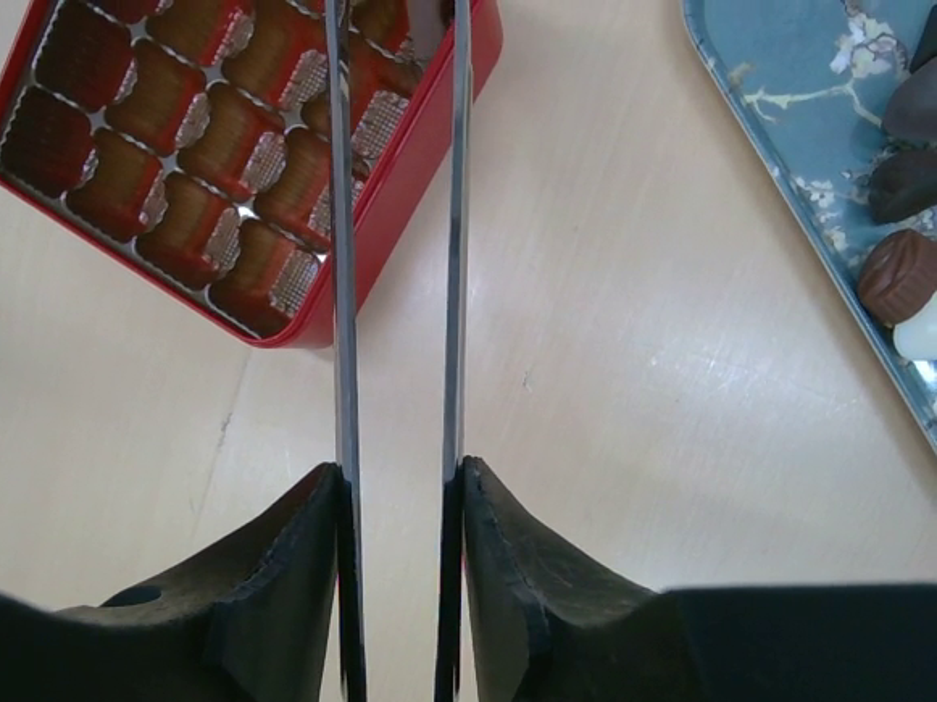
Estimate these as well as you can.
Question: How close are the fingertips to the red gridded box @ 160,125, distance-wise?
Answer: 9.6 inches

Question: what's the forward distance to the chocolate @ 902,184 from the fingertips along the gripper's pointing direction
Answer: 5.0 inches

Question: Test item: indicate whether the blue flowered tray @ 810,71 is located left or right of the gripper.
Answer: right

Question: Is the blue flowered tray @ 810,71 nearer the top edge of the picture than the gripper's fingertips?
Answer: yes

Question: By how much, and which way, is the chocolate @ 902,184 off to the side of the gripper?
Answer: right: 7.2 inches

